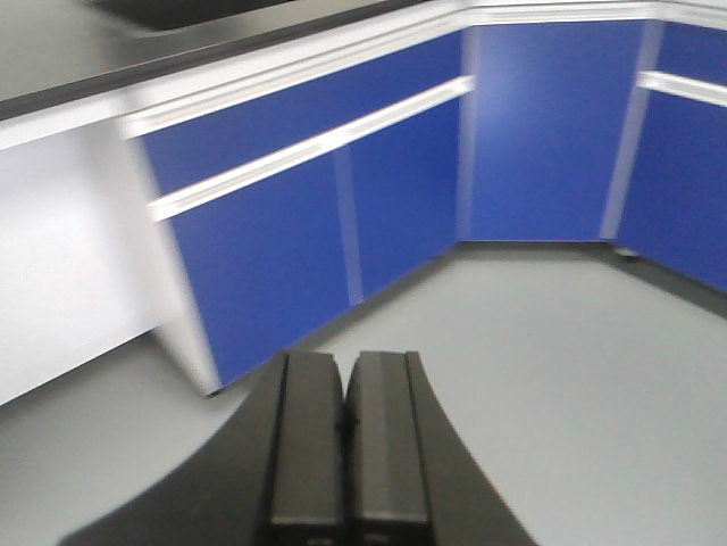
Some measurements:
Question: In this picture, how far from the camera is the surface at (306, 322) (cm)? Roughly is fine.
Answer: 121 cm

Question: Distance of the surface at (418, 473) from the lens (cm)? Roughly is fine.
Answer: 8 cm

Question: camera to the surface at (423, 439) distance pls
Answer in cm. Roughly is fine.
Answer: 9 cm

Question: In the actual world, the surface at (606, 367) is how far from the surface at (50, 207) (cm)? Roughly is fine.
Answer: 117 cm

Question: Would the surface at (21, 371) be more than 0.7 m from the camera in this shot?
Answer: yes

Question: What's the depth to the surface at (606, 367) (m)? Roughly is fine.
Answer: 1.21 m

